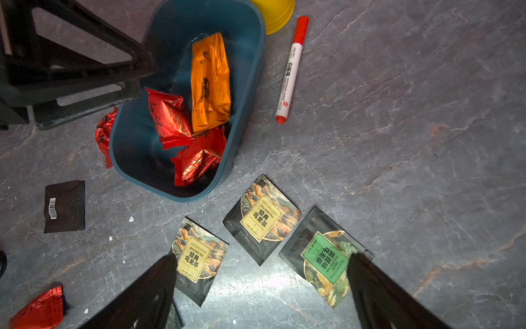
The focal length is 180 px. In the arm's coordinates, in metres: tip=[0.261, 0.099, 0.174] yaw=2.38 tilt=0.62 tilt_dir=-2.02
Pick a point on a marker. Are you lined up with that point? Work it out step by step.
Marker: at (282, 113)
Spot straight below the gripper: (285, 215)
Error right in the picture ≈ -0.002 m
Error up in the picture ≈ 0.129 m
Picture right, in the arm's axes = (cos(yaw), sin(yaw)) = (cos(2.38), sin(2.38)) = (-0.724, 0.690)
Picture up, in the arm's axes = (-sin(yaw), cos(yaw)) = (-0.690, -0.724)
Move = error right · picture right + error up · picture up = -0.002 · (-0.724, 0.690) + 0.129 · (-0.690, -0.724) = (-0.088, -0.095) m
Target = tip + move = (0.261, 0.099) + (-0.088, -0.095) = (0.173, 0.004) m
Length of the move = √((-0.088)² + (-0.095)²) = 0.129 m
Lined up (within 0.02 m)? 0.129 ≥ 0.02, so no
